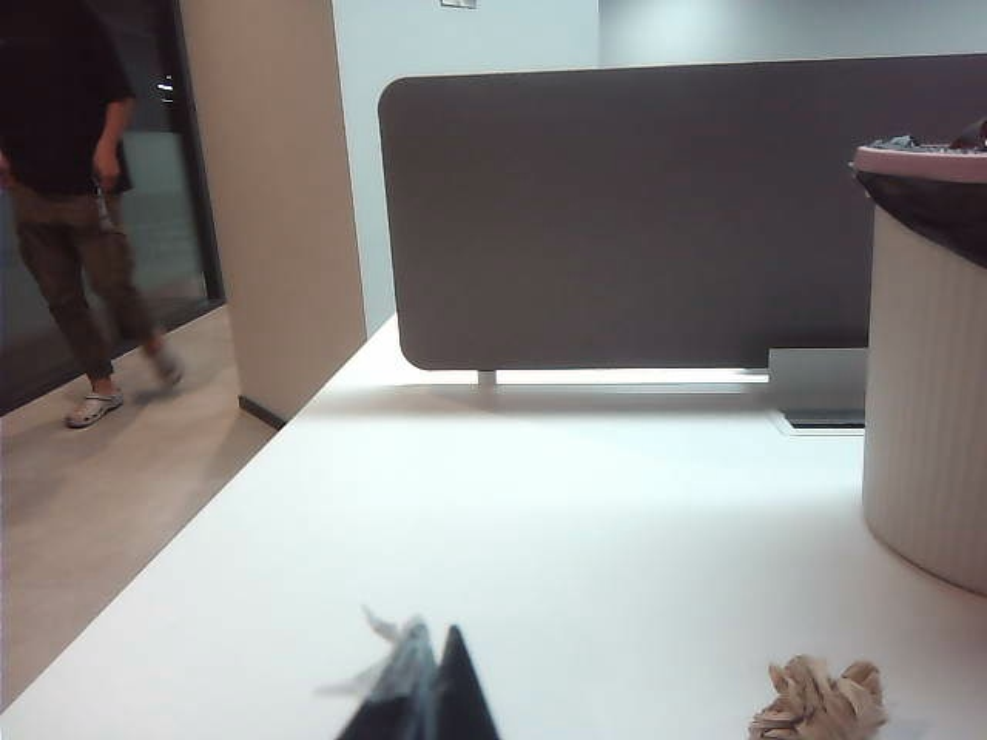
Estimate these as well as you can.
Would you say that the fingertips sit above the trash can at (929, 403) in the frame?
No.
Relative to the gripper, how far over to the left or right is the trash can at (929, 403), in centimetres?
Close to 26.2 centimetres to the right.
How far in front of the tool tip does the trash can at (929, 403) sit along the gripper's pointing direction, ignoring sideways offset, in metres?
Roughly 0.301 metres ahead of the tips.
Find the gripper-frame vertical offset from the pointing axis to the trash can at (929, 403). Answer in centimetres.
The gripper should go 14.4 centimetres down.
